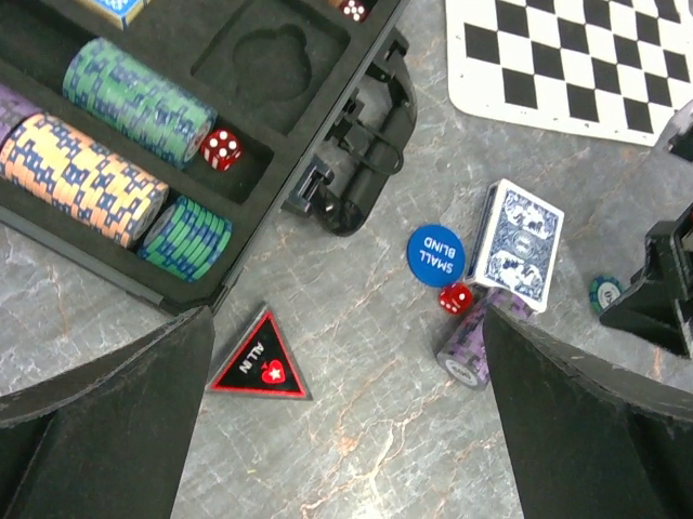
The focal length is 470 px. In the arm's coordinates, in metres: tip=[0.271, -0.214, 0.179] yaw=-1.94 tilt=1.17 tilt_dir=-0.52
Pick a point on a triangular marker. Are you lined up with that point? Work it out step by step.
Triangular marker: at (259, 372)
Spot straight below the gripper: (265, 353)
Error right in the image ≈ -0.003 m
Error up in the image ≈ -0.012 m
Image right, in the arm's axes = (cos(yaw), sin(yaw)) = (cos(-1.94), sin(-1.94)) = (-0.361, -0.933)
Image up, in the arm's axes = (-sin(yaw), cos(yaw)) = (0.933, -0.361)
Move = error right × image right + error up × image up = -0.003 × (-0.361, -0.933) + (-0.012) × (0.933, -0.361) = (-0.010, 0.007) m
New position = tip + move = (0.271, -0.214) + (-0.010, 0.007) = (0.261, -0.207) m
Distance to move = √((-0.010)² + 0.007²) = 0.012 m
Lined up (within 0.02 m)? 0.012 < 0.02, so yes
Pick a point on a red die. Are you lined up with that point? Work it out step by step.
Red die: at (220, 148)
Spot straight below the gripper: (265, 353)
Error right in the image ≈ -0.038 m
Error up in the image ≈ 0.113 m
Image right, in the arm's axes = (cos(yaw), sin(yaw)) = (cos(-1.94), sin(-1.94)) = (-0.361, -0.933)
Image up, in the arm's axes = (-sin(yaw), cos(yaw)) = (0.933, -0.361)
Move = error right × image right + error up × image up = -0.038 × (-0.361, -0.933) + 0.113 × (0.933, -0.361) = (0.119, -0.005) m
New position = tip + move = (0.271, -0.214) + (0.119, -0.005) = (0.390, -0.219) m
Distance to move = √(0.119² + (-0.005)²) = 0.119 m
Lined up (within 0.02 m)? 0.119 ≥ 0.02, so no
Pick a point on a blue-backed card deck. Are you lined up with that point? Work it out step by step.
Blue-backed card deck: at (513, 256)
Spot straight below the gripper: (265, 353)
Error right in the image ≈ 0.185 m
Error up in the image ≈ 0.076 m
Image right, in the arm's axes = (cos(yaw), sin(yaw)) = (cos(-1.94), sin(-1.94)) = (-0.361, -0.933)
Image up, in the arm's axes = (-sin(yaw), cos(yaw)) = (0.933, -0.361)
Move = error right × image right + error up × image up = 0.185 × (-0.361, -0.933) + 0.076 × (0.933, -0.361) = (0.004, -0.200) m
New position = tip + move = (0.271, -0.214) + (0.004, -0.200) = (0.275, -0.414) m
Distance to move = √(0.004² + (-0.200)²) = 0.200 m
Lined up (within 0.02 m)? 0.200 ≥ 0.02, so no
